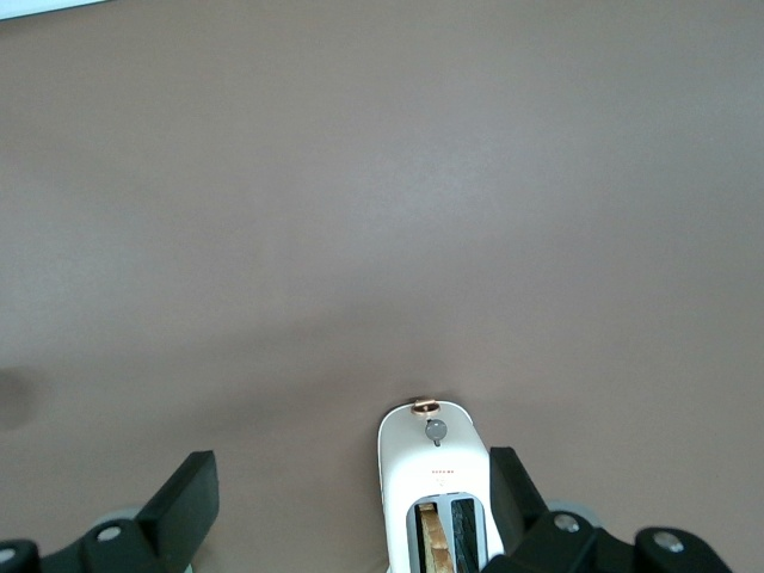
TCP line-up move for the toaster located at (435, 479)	Right: 7.0 cm, down: 19.3 cm
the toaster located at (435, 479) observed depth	51.3 cm
